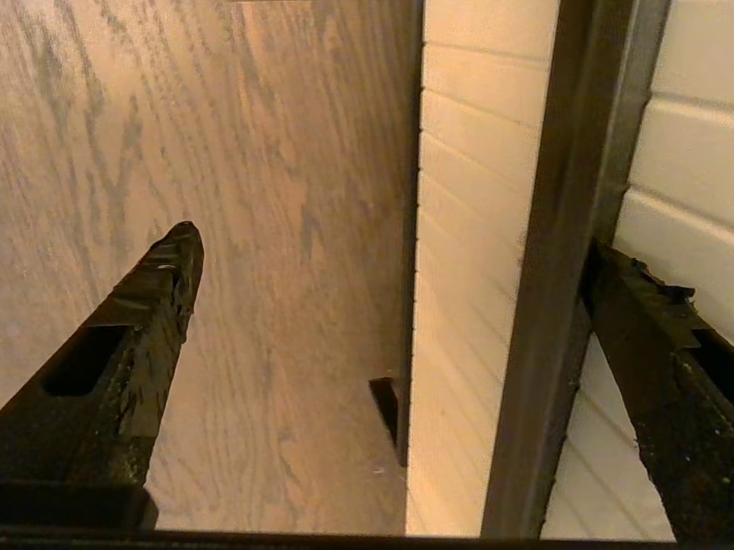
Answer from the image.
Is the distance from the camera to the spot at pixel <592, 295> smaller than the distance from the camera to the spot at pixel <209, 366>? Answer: Yes
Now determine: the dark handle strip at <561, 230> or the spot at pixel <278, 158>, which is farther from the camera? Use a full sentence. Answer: Looking at the dark handle strip at <561, 230> and the spot at pixel <278, 158>, the one further back is the spot at pixel <278, 158>.
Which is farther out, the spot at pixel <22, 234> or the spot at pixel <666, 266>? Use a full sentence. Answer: Comparing the spot at pixel <22, 234> with the spot at pixel <666, 266>, the object at greater depth is the spot at pixel <22, 234>.
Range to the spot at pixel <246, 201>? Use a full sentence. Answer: The z-distance from the camera to the spot at pixel <246, 201> is 379 millimetres.
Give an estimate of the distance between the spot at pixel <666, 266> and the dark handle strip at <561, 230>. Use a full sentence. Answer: The estimated distance from the dark handle strip at <561, 230> to the spot at pixel <666, 266> is 26 millimetres.
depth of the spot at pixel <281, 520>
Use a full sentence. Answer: The depth of the spot at pixel <281, 520> is 538 millimetres.
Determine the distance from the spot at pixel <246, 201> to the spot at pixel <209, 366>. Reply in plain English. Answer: Straight-line distance, the spot at pixel <246, 201> to the spot at pixel <209, 366>: 152 millimetres.
